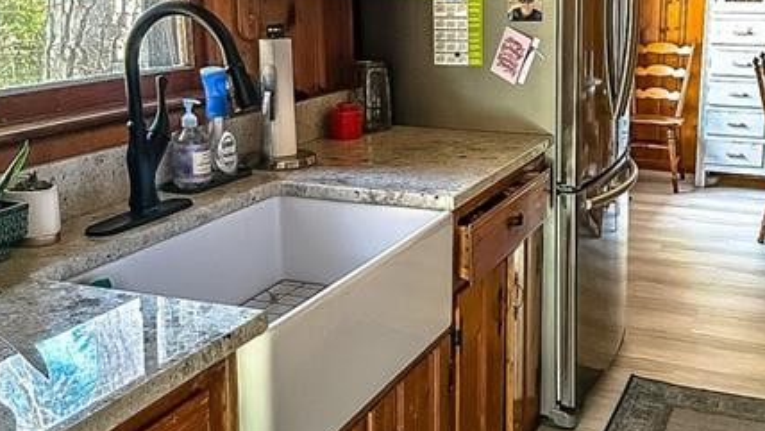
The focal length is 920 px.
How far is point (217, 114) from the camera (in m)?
2.066
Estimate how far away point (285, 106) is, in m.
2.258
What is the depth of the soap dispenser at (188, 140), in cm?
199.6
